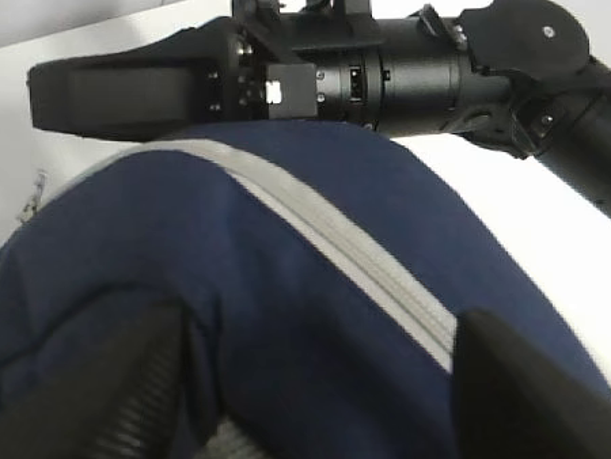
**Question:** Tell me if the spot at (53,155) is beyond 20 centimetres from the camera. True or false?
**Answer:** true

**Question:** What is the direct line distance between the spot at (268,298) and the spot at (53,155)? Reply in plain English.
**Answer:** Approximately 30.1 centimetres.

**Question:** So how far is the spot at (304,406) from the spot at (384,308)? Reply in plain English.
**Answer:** Around 2.2 centimetres.

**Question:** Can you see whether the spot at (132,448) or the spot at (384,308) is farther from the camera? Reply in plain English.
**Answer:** The spot at (384,308) is the more distant one.

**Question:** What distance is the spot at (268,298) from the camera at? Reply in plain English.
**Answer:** Somewhere near 12.4 centimetres.

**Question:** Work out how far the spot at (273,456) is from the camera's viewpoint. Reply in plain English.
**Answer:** Around 11.9 centimetres.

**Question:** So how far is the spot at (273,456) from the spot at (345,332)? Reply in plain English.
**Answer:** Estimated: 2.5 centimetres.

